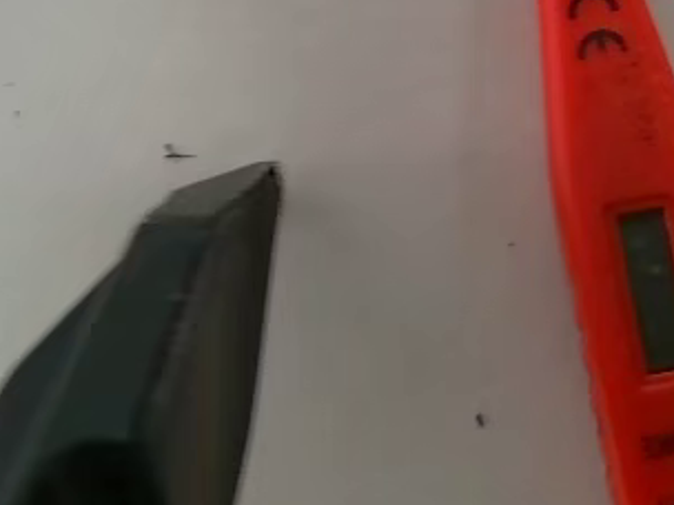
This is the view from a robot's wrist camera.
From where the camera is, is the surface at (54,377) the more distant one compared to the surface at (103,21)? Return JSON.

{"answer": false}

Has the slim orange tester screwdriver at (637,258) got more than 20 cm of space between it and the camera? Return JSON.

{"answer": false}

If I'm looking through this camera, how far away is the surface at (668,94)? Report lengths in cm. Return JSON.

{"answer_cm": 9.1}

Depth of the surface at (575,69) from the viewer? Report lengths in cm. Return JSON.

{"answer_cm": 9.3}

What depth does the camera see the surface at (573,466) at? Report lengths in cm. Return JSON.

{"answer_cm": 9.9}

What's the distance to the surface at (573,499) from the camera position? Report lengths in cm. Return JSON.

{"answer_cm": 10.0}

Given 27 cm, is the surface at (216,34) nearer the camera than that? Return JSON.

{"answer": true}

